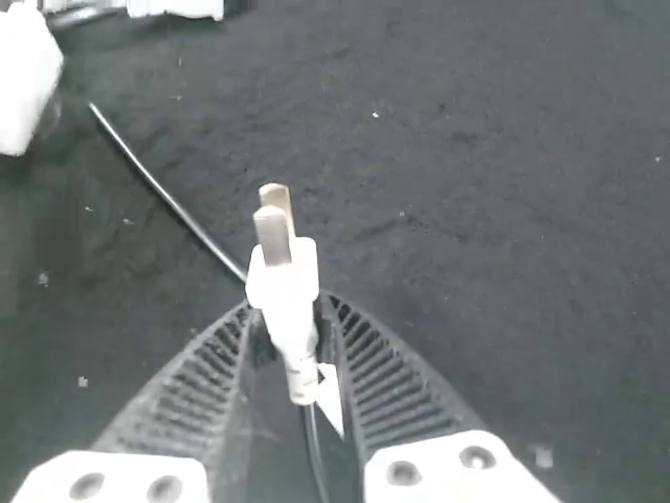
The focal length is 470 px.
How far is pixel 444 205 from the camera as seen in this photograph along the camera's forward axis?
0.620 feet

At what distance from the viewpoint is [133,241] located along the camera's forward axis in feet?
0.569

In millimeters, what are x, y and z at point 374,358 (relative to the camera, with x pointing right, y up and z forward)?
(10, -25, 103)

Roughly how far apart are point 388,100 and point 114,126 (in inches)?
4.38

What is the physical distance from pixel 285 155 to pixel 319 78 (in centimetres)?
4.0

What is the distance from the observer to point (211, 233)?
177mm

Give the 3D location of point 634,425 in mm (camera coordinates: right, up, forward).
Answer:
(108, -64, 167)

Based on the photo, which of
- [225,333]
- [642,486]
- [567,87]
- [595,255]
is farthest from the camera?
[567,87]

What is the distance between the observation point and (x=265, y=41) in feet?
0.675

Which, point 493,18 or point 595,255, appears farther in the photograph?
point 493,18

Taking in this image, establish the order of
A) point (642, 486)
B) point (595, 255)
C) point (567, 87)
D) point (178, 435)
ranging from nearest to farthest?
1. point (178, 435)
2. point (642, 486)
3. point (595, 255)
4. point (567, 87)

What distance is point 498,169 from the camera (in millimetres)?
196

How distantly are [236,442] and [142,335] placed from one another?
0.289ft

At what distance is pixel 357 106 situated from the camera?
0.655 feet

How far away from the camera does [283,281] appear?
11.0 cm

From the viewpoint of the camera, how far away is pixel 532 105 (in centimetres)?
20.7

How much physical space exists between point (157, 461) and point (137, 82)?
16.3 cm

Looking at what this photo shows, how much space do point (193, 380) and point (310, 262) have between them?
0.128 ft

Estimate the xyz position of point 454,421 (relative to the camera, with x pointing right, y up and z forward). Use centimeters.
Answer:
(2.3, -3.2, 8.6)

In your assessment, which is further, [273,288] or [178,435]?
[273,288]

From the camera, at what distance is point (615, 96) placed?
0.212m

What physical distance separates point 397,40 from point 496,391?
15.2 centimetres

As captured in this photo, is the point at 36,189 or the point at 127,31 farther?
the point at 127,31
